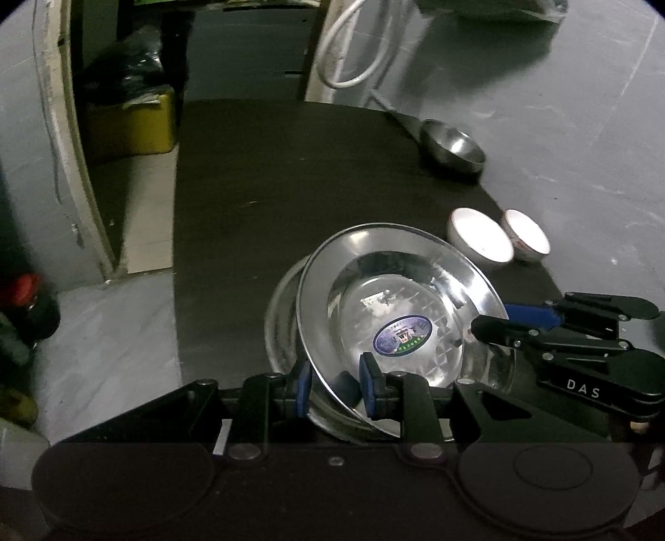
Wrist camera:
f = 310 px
**I'm trying to figure out how much farther back point (x=497, y=200) is than point (x=446, y=220). Any idea?
A. 15.2cm B. 8.4cm**
B. 8.4cm

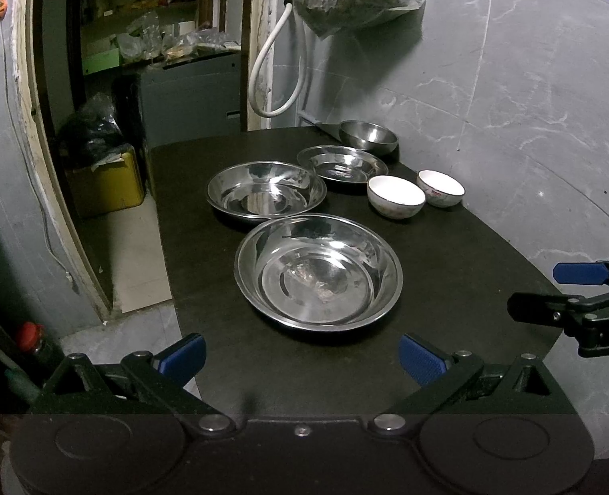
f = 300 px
**I'm trying to figure out how much farther back point (x=182, y=115) is than point (x=539, y=110). Any idea?
A. 21.5cm B. 79.9cm C. 154.3cm D. 41.4cm**
B. 79.9cm

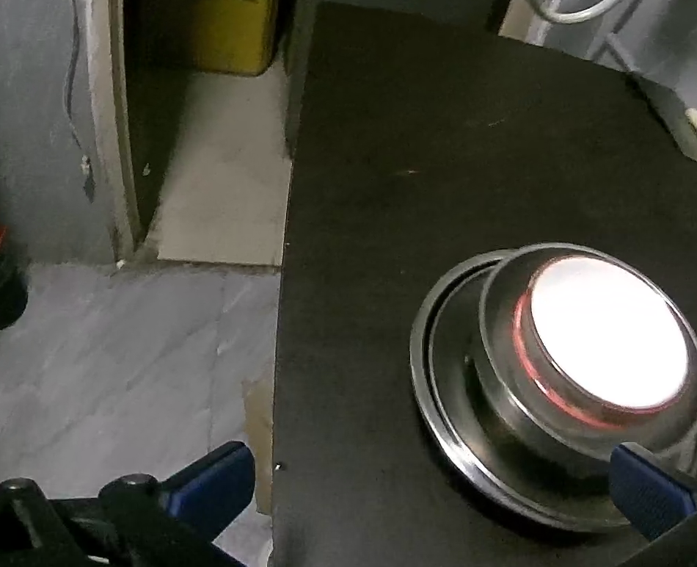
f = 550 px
**I'm trying to figure out how much farther back point (x=30, y=448) is than point (x=472, y=349). Any idea?
A. 69.9cm B. 38.0cm**
A. 69.9cm

